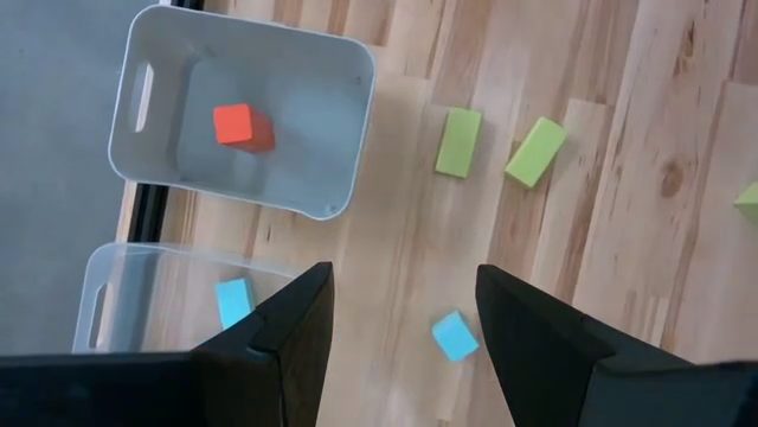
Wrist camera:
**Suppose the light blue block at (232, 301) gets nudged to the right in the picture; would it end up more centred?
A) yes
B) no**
A

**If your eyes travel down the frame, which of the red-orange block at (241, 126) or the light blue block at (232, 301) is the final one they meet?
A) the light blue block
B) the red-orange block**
A

